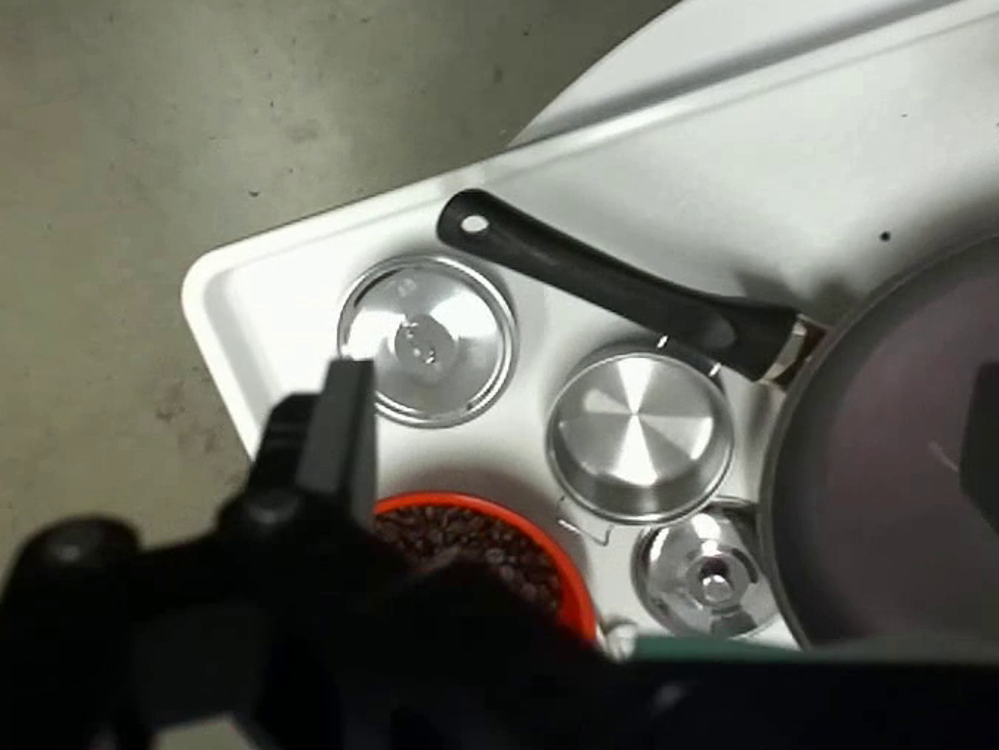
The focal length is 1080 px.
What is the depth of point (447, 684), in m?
0.09
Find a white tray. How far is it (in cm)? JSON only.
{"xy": [786, 95], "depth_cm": 54.8}
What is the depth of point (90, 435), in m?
1.55
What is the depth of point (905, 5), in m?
0.53
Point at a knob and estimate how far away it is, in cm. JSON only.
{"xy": [711, 582], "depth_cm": 61.4}
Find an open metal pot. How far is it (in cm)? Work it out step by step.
Pixel: (643, 435)
Edges: (546, 437), (732, 437)
Apparent span = 732 - 546 = 186 px
Actual span: about 10.1 cm
Distance from the camera = focal length * actual span / apparent span = 1080 * 10.1 / 186 = 58.6 cm
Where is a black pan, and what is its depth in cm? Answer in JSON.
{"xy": [890, 377], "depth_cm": 57.6}
